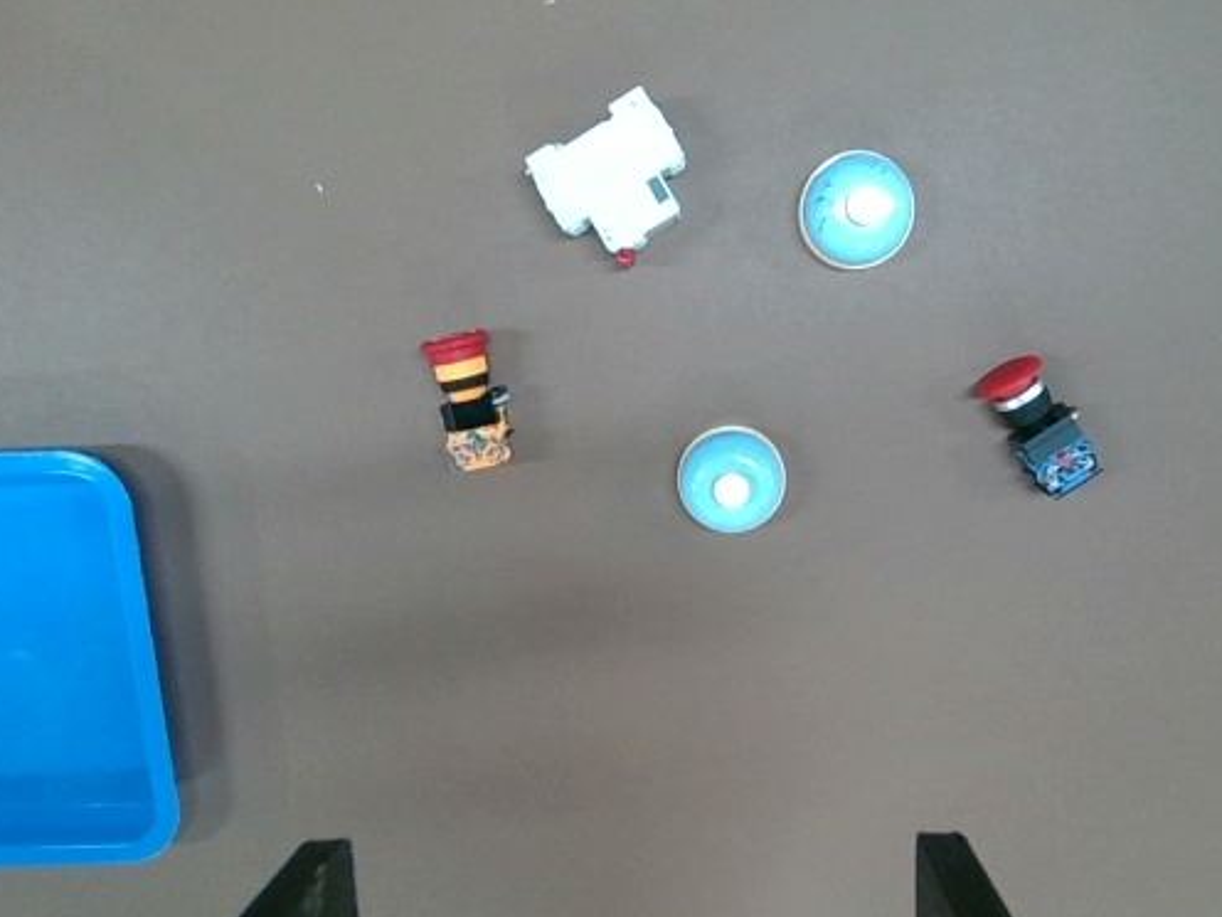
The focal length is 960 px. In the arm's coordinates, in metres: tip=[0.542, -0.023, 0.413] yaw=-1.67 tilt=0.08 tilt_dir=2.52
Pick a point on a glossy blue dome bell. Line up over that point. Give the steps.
Glossy blue dome bell: at (858, 205)
Where the gripper would land: (700, 486)
Offset right in the image ≈ 0.085 m
Offset up in the image ≈ 0.151 m
Image right, in the arm's axes = (cos(yaw), sin(yaw)) = (cos(-1.67), sin(-1.67)) = (-0.099, -0.995)
Image up, in the arm's axes = (-sin(yaw), cos(yaw)) = (0.995, -0.099)
Move = offset right · image right + offset up · image up = 0.085 · (-0.099, -0.995) + 0.151 · (0.995, -0.099) = (0.142, -0.100) m
New position = tip + move = (0.542, -0.023) + (0.142, -0.100) = (0.684, -0.123) m
Length of the move = √(0.142² + (-0.100)²) = 0.174 m
Lined up already (within 0.02 m)? 0.174 ≥ 0.02, so no
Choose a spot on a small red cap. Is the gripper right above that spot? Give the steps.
Small red cap: at (1013, 378)
Where the gripper would land: (700, 486)
Offset right in the image ≈ 0.176 m
Offset up in the image ≈ 0.060 m
Image right, in the arm's axes = (cos(yaw), sin(yaw)) = (cos(-1.67), sin(-1.67)) = (-0.099, -0.995)
Image up, in the arm's axes = (-sin(yaw), cos(yaw)) = (0.995, -0.099)
Move = offset right · image right + offset up · image up = 0.176 · (-0.099, -0.995) + 0.060 · (0.995, -0.099) = (0.042, -0.181) m
New position = tip + move = (0.542, -0.023) + (0.042, -0.181) = (0.584, -0.204) m
Length of the move = √(0.042² + (-0.181)²) = 0.186 m
Lined up (within 0.02 m)? 0.186 ≥ 0.02, so no
